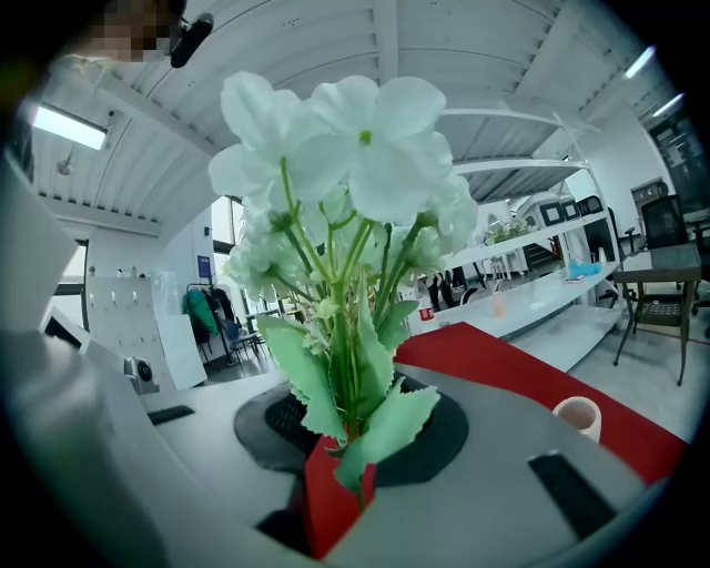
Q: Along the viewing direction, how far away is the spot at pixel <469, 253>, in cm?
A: Around 68.8 cm.
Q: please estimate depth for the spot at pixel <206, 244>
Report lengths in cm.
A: 278.8 cm or so.
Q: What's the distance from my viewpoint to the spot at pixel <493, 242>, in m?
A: That's 0.767 m.
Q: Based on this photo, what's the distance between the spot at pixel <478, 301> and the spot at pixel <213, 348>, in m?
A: Best guess: 3.648 m.
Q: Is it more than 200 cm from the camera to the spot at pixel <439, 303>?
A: yes
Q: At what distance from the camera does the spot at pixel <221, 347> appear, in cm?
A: Depth: 235.8 cm.
